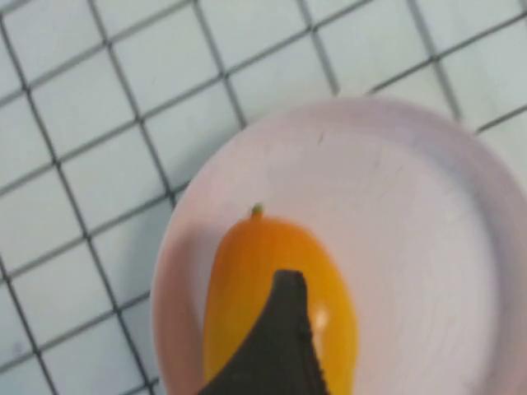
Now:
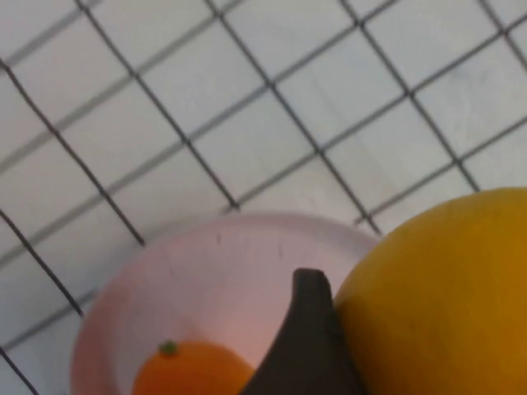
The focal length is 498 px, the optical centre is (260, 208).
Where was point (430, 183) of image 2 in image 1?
out of view
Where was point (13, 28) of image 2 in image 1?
out of view
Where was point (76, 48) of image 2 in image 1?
out of view
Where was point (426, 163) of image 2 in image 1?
out of view
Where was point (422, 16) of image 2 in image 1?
out of view
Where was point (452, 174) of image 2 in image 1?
out of view
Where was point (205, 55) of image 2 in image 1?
out of view
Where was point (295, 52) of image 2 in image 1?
out of view
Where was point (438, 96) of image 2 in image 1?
out of view
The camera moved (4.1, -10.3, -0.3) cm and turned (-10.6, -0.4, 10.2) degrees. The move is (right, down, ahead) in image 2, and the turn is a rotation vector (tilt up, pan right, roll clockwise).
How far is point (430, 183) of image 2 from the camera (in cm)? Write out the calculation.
In image 1: out of view, so can't triangulate
Estimated depth ≈ 23.5 cm
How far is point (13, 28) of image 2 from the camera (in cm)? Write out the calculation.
In image 1: out of view, so can't triangulate
Estimated depth ≈ 24.4 cm
